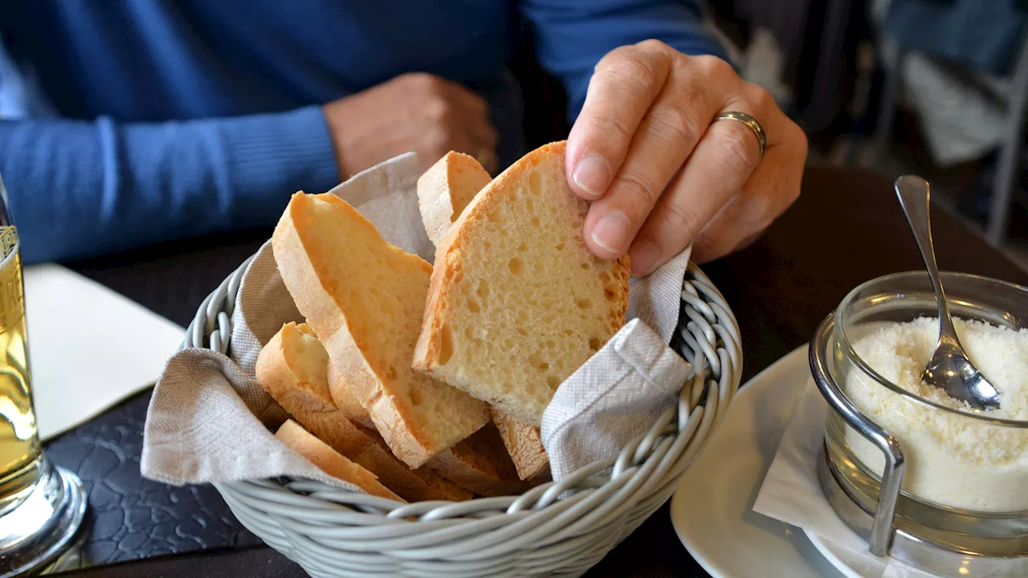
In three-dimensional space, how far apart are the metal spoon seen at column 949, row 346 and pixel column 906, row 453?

5.4 centimetres

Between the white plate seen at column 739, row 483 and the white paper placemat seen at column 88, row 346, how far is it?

30.4 centimetres

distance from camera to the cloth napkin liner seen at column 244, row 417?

34.9 centimetres

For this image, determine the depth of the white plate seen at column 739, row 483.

39.6 centimetres

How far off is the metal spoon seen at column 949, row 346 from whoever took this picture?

37.9 centimetres

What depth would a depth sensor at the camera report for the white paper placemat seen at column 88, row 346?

48.1 centimetres

